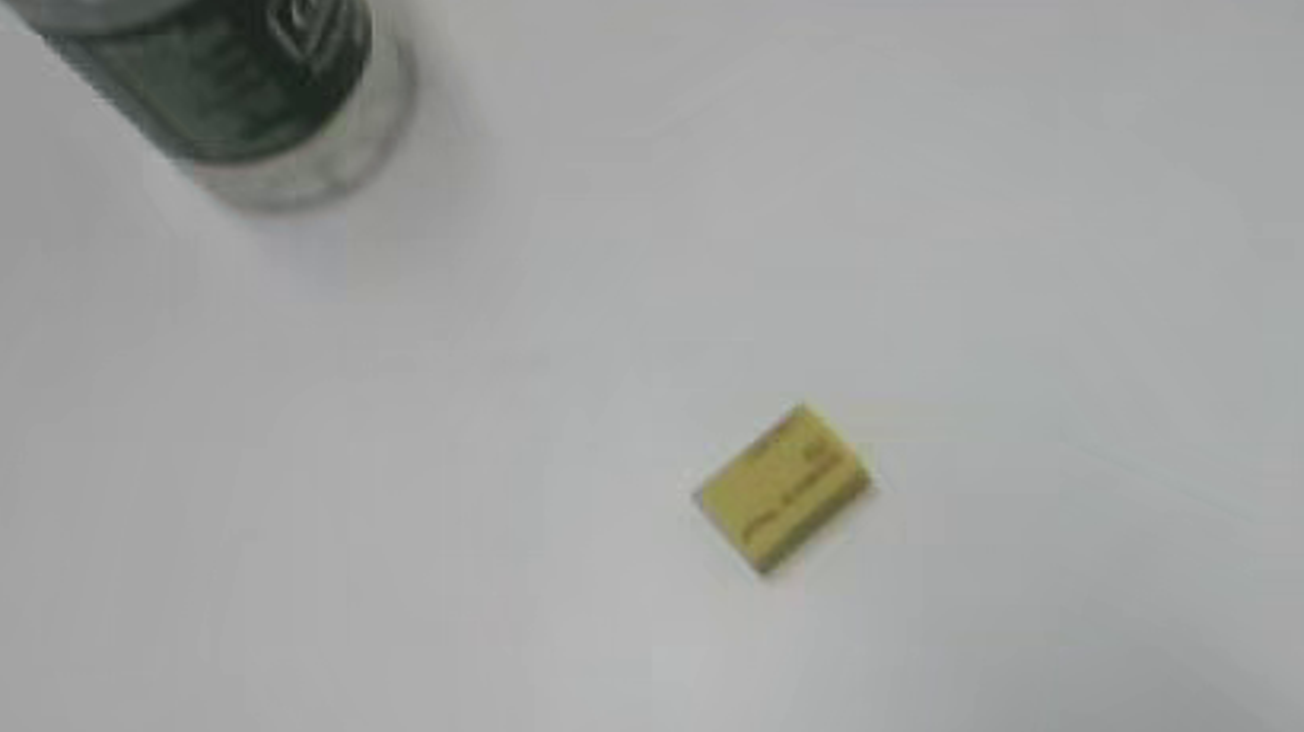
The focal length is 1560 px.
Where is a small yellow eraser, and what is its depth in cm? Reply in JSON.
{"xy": [796, 475], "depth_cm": 32.6}
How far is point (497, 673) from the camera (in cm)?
33.0
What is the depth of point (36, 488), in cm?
35.4
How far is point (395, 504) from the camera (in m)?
0.345
